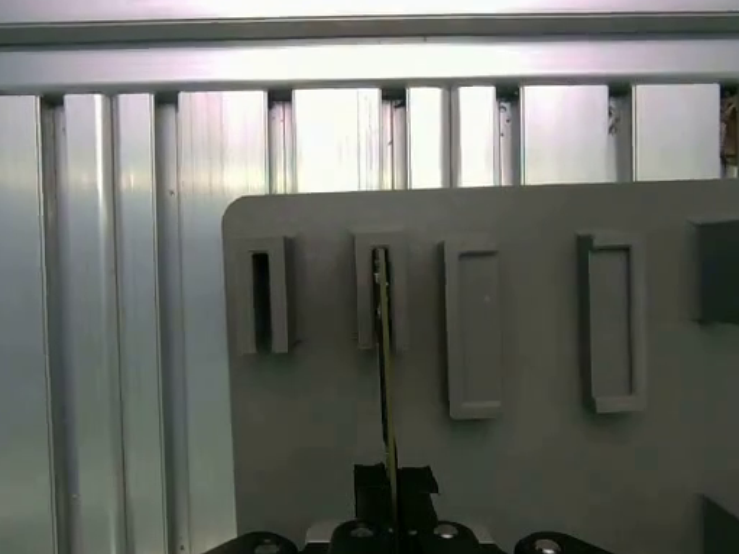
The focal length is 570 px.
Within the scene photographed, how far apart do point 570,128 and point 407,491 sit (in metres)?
0.135

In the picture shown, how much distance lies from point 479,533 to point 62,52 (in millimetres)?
200

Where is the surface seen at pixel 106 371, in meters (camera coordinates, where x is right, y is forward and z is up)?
(-0.094, 0.202, -0.034)

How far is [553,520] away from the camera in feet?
0.650

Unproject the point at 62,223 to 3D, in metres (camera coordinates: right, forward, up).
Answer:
(-0.109, 0.200, 0.019)

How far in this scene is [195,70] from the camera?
0.197 m

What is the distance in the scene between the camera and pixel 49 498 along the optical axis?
203 millimetres

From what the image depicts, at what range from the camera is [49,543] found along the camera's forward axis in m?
0.204

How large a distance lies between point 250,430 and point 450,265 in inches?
3.46

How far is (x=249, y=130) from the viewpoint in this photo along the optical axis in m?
0.199

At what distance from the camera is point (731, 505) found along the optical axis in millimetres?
190

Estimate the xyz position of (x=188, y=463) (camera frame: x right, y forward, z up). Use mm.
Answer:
(-65, 204, -67)

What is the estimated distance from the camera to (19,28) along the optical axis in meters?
0.192

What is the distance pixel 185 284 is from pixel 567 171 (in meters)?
0.140

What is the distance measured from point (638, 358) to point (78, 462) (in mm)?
196

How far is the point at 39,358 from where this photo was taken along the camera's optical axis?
20.0cm

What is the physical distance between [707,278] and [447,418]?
9.9cm

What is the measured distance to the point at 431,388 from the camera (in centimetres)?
19.5
